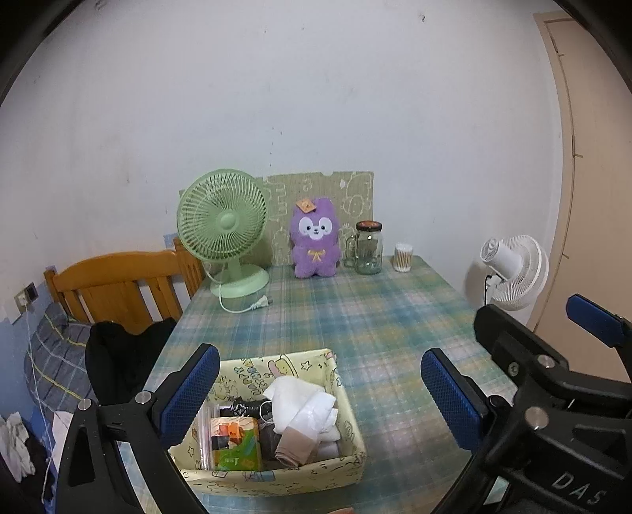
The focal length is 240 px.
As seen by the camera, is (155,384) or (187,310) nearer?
(155,384)

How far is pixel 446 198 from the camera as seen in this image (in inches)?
28.59

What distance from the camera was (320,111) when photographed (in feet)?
1.891

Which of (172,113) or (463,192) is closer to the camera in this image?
(172,113)

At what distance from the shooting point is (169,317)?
30.94 inches

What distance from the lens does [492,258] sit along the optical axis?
64.9 cm

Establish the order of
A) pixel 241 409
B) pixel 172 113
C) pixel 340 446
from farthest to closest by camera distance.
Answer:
pixel 172 113, pixel 241 409, pixel 340 446

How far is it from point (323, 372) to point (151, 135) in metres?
0.803

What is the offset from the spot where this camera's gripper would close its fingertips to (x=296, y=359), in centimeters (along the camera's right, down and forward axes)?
(-2.7, 6.8, 15.8)

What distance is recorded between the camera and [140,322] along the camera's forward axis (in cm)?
77.8

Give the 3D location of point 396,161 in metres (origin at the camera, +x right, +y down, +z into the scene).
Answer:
(0.241, -0.354, 0.662)

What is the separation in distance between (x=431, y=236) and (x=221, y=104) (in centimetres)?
80.7

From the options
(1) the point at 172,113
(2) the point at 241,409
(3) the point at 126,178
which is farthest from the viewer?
(3) the point at 126,178

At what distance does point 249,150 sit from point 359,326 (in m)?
0.552

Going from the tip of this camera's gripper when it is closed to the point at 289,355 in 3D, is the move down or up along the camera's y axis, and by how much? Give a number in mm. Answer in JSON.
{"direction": "down", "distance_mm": 62}

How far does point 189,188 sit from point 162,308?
0.547m

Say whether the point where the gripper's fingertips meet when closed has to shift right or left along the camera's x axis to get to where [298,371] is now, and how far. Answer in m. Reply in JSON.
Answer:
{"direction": "left", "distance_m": 0.026}

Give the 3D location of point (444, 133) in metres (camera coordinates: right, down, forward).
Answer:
(0.415, -0.473, 0.624)

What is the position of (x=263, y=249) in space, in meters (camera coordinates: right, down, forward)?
(-0.174, -0.084, 0.746)

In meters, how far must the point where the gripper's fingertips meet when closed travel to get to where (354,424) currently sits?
0.131

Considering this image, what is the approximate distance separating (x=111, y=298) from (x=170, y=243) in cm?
39.6

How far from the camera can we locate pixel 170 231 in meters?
0.672

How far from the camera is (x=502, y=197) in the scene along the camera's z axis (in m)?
0.738

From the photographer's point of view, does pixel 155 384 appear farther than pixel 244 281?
No

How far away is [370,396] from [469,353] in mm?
214

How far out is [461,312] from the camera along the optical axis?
1.602 feet

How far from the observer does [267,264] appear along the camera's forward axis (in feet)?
2.523
